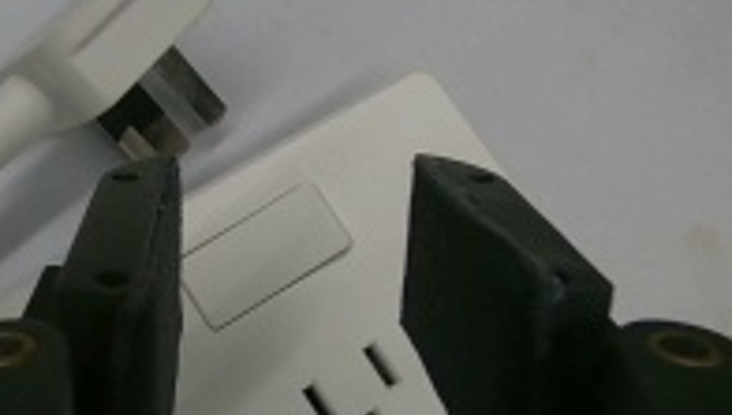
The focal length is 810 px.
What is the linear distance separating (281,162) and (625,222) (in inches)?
3.33

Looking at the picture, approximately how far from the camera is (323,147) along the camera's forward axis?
14.8 cm

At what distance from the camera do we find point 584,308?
8.2 centimetres

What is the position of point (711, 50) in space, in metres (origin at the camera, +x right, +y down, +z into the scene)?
(0.082, -0.038, 0.212)

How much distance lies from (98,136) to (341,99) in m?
0.05

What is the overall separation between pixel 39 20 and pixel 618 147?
0.13m

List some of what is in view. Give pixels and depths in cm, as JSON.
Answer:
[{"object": "white plug", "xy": [128, 50], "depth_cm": 13.7}]

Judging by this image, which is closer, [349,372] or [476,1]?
[349,372]

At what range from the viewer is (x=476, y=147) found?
6.17 inches

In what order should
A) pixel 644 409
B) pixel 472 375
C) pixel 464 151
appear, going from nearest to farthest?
pixel 644 409 < pixel 472 375 < pixel 464 151

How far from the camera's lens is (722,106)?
0.21m

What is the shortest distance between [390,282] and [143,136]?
0.05m

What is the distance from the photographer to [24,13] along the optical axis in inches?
6.54

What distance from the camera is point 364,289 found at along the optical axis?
0.465 ft

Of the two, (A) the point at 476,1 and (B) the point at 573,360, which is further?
(A) the point at 476,1

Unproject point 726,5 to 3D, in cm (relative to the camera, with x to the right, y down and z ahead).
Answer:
(8.8, -5.0, 21.8)

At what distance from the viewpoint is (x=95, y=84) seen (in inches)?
5.22

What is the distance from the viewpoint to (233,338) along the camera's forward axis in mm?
133
